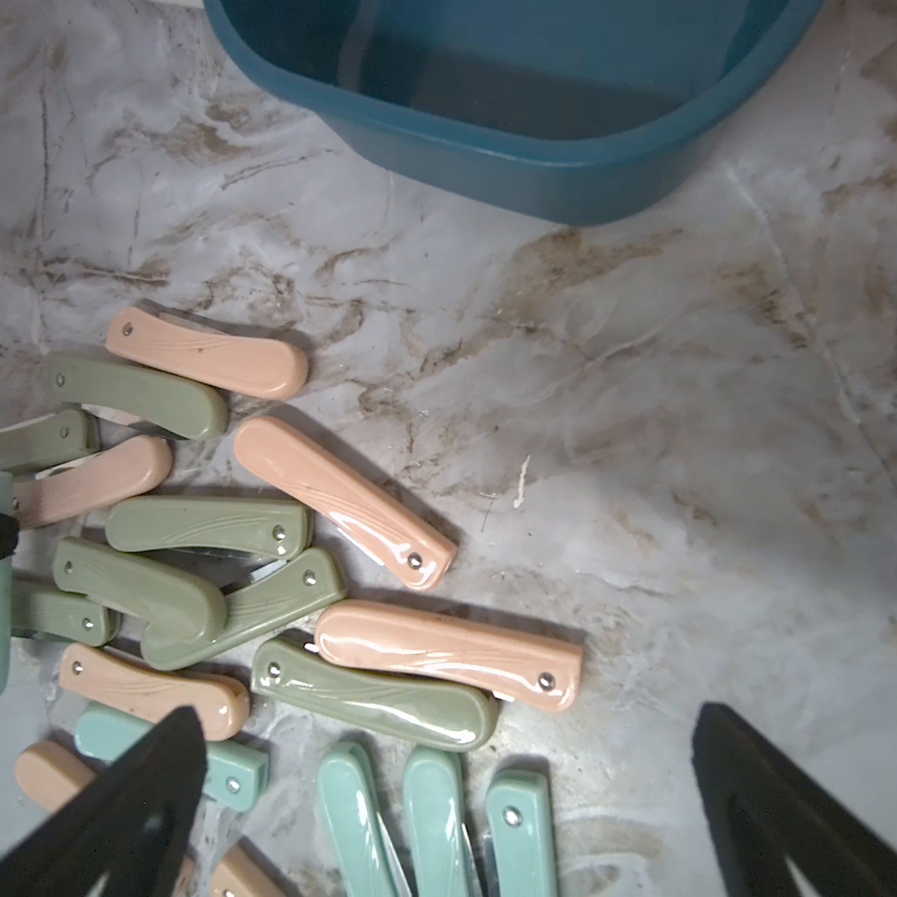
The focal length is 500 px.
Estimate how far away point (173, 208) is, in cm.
22.5
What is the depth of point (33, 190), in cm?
25.0
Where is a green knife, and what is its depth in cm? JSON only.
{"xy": [425, 711], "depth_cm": 17.8}
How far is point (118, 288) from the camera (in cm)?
23.4
